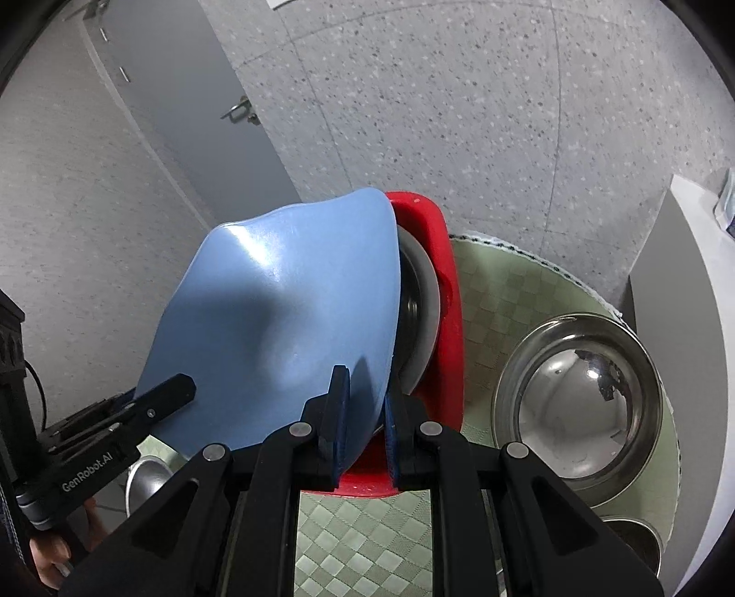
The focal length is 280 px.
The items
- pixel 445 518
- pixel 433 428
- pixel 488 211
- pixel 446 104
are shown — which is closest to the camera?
pixel 445 518

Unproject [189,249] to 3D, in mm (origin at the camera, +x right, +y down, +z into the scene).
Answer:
(-1114, -339, 1550)

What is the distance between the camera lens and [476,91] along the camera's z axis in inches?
17.33

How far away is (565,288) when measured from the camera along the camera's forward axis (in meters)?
0.210

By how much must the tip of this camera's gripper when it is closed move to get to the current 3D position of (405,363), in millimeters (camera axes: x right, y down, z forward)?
(20, -5, 12)

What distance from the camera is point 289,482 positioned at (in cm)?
5.6

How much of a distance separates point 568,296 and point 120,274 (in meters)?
1.834

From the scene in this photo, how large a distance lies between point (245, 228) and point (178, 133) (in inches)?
53.84

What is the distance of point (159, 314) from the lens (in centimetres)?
144.8

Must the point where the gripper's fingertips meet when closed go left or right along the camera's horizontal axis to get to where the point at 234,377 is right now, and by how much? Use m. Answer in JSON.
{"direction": "left", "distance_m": 0.093}

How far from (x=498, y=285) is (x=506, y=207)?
542mm

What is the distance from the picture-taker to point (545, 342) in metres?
0.144

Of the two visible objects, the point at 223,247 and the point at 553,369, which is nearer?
the point at 553,369

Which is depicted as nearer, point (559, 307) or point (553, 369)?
point (553, 369)

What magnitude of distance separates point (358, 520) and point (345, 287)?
17.1 centimetres

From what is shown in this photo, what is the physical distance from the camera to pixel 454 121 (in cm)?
52.8

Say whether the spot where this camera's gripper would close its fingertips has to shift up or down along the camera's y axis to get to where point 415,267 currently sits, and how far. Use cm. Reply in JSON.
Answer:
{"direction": "up", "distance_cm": 5.7}

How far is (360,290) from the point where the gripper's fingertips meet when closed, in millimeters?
57

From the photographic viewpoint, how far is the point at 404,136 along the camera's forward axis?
2.031 ft

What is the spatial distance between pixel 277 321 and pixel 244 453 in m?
0.142

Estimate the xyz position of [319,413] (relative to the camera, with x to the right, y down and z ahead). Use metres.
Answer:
(-0.014, 0.036, 0.088)

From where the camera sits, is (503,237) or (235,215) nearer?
(503,237)

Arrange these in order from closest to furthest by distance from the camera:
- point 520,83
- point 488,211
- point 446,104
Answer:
point 520,83, point 446,104, point 488,211

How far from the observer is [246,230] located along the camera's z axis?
0.750 ft

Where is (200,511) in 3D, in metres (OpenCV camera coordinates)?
(-0.037, 0.047, 0.043)

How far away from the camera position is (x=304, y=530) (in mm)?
166

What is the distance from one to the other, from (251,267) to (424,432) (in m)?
0.198
